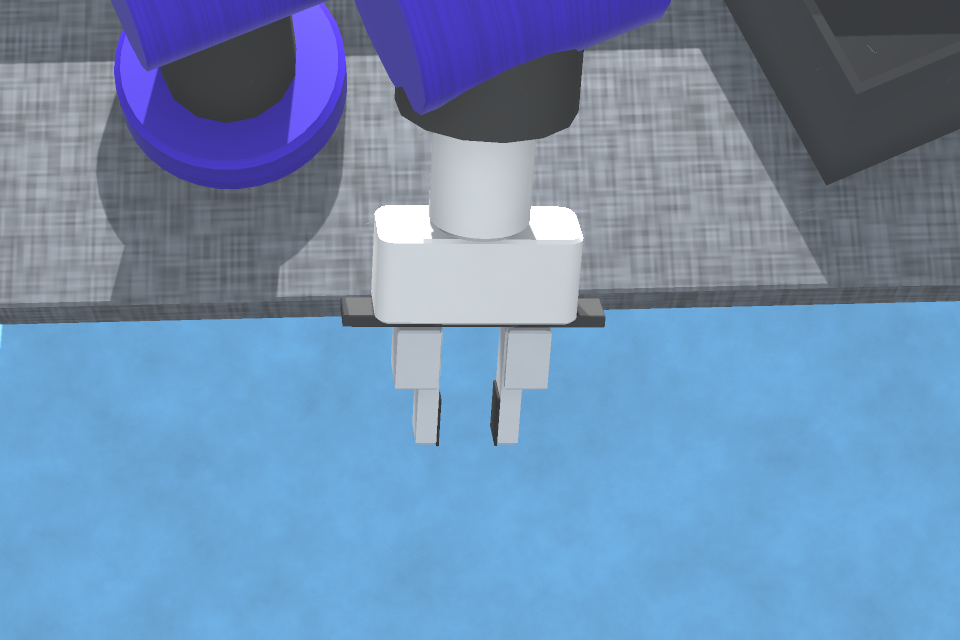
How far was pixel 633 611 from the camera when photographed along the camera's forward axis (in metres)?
2.077

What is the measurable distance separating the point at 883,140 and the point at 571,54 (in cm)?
44.8

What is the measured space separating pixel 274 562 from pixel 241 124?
0.705m

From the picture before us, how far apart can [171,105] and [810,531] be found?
84.0 centimetres

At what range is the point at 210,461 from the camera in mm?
2120

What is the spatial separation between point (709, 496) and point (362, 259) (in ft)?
2.364

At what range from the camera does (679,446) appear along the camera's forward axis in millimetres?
2129

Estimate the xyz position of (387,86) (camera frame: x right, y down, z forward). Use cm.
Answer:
(-5.5, -13.9, 150.7)

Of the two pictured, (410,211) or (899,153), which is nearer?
(410,211)

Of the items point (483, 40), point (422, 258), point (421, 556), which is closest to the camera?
point (483, 40)

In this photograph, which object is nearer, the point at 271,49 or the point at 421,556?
the point at 271,49

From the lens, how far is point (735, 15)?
4.988 ft

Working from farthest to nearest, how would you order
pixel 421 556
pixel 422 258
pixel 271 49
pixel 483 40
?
pixel 421 556 > pixel 271 49 > pixel 422 258 > pixel 483 40

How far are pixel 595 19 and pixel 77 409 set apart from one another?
1.183 m

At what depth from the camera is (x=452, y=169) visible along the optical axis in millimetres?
1084

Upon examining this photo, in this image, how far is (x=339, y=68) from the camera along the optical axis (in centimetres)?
147.3

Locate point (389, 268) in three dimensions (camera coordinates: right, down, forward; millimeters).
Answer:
(-39, -22, 1101)

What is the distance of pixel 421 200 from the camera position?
1.480m

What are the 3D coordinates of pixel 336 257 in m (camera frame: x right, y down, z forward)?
(-0.083, -0.036, 1.467)

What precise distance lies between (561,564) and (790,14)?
0.771m

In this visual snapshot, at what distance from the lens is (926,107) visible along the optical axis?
144.2 centimetres

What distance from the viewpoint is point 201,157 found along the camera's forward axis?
1451 mm
